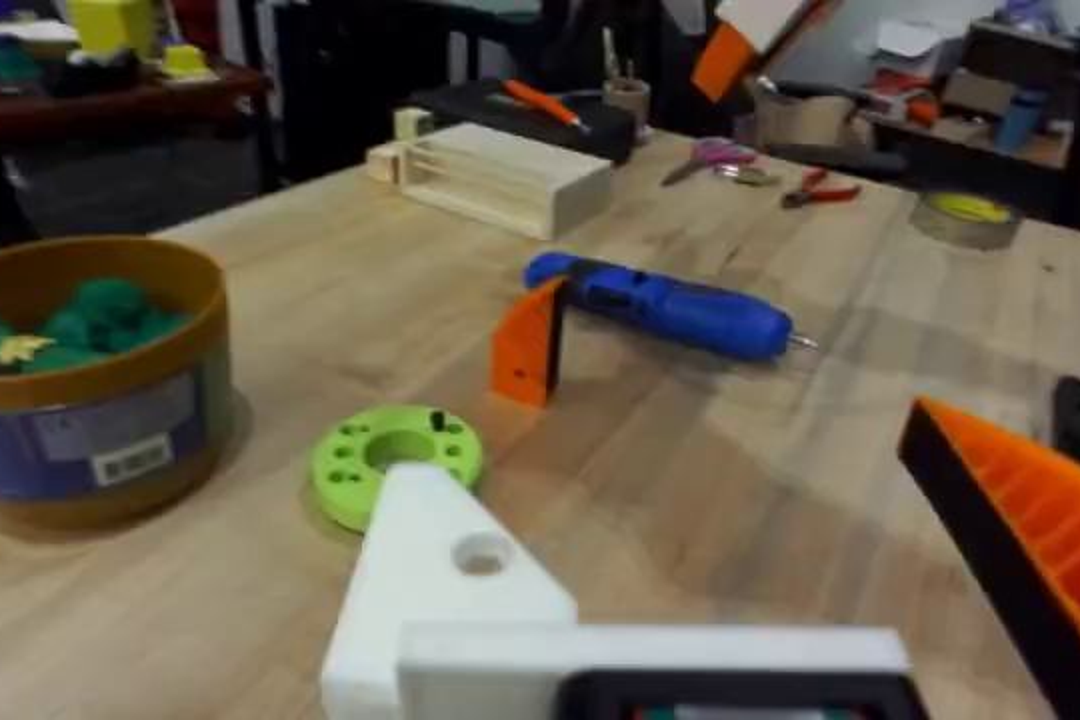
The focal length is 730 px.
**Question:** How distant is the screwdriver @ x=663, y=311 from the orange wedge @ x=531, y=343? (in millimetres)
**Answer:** 126

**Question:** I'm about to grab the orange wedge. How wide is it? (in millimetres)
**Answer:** 43

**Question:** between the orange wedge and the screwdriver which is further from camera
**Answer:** screwdriver

